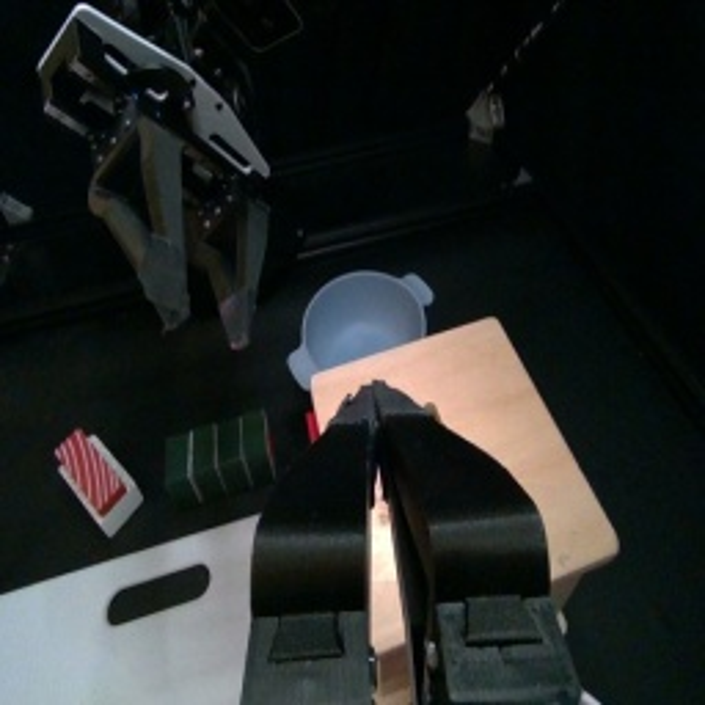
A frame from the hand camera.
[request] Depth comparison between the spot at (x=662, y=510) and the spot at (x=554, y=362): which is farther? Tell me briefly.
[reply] That's the spot at (x=554, y=362).
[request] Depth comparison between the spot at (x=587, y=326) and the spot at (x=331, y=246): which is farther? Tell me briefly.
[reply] That's the spot at (x=331, y=246).
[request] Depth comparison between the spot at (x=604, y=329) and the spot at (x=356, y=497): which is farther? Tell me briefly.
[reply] That's the spot at (x=604, y=329).
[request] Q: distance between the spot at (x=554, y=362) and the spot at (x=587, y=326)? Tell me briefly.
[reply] Roughly 54 millimeters.
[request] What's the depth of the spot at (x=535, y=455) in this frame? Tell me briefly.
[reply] Close to 266 millimeters.
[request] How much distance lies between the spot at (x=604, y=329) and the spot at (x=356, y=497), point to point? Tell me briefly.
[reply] ~434 millimeters
